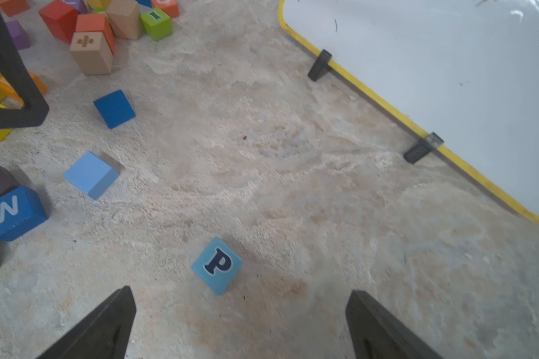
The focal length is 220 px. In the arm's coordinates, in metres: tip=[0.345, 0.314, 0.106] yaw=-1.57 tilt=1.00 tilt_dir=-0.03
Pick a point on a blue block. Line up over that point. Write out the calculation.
Blue block: pixel (212, 267)
Spot straight below the gripper: (232, 307)
Gap right in the picture ≈ -0.017 m
Gap up in the picture ≈ 0.024 m
Picture right, in the arm's axes = (cos(yaw), sin(yaw)) = (cos(-1.57), sin(-1.57)) = (0.001, -1.000)
Picture up, in the arm's axes = (-sin(yaw), cos(yaw)) = (1.000, 0.001)
Move = gap right * picture right + gap up * picture up = -0.017 * (0.001, -1.000) + 0.024 * (1.000, 0.001) = (0.024, 0.017) m
New position = tip + move = (0.345, 0.314) + (0.024, 0.017) = (0.369, 0.331) m
Distance to move = sqrt(0.024^2 + 0.017^2) = 0.029 m
Lined up before the move (within 0.02 m)? 0.029 >= 0.02, so no
